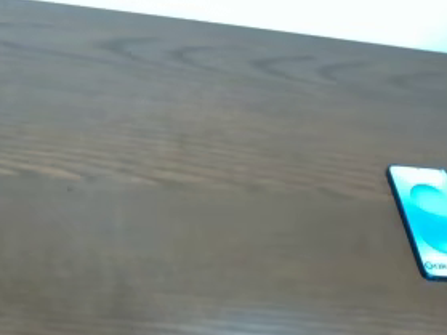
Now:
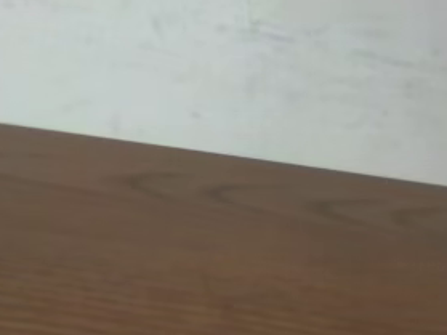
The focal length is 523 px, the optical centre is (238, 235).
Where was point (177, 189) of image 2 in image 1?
[148, 52]
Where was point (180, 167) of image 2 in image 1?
[150, 32]
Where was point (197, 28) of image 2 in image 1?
out of view
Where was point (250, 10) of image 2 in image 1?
out of view
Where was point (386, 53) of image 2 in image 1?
out of view
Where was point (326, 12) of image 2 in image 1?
out of view
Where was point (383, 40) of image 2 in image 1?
out of view
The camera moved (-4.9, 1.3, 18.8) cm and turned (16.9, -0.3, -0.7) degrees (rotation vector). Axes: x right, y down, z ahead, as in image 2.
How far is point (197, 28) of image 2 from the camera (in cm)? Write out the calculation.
In image 1: out of view, so can't triangulate
Estimated depth: about 53.8 cm
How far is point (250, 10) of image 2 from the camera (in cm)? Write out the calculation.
In image 1: out of view, so can't triangulate
Estimated depth: about 53.4 cm
